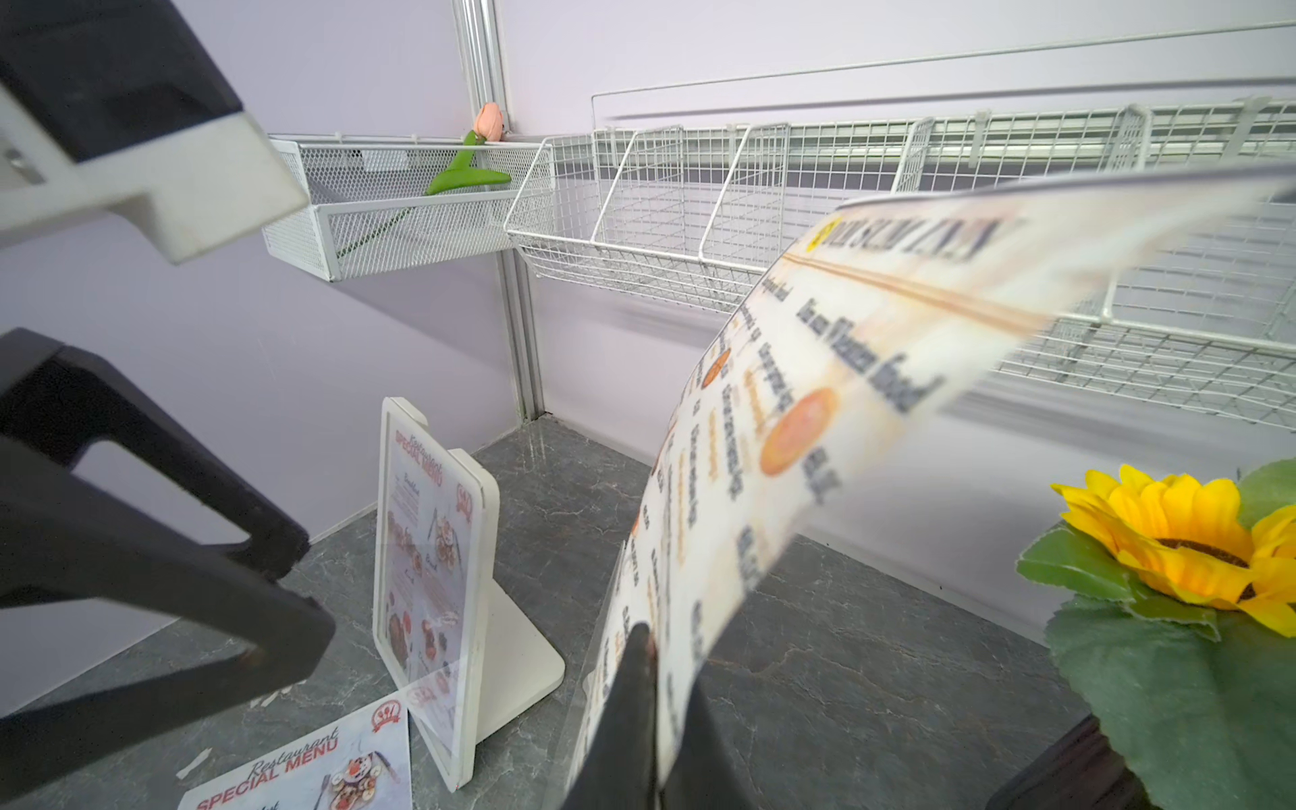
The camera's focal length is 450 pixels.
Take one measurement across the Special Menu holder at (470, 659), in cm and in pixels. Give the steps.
Real size ≈ 24.0 cm
Opposite edges: (381, 419), (497, 729)
Size in the image = √((497 − 381)² + (729 − 419)²) = 331 px
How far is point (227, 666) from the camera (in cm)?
9.8
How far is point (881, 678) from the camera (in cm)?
38.1
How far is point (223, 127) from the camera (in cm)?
7.9
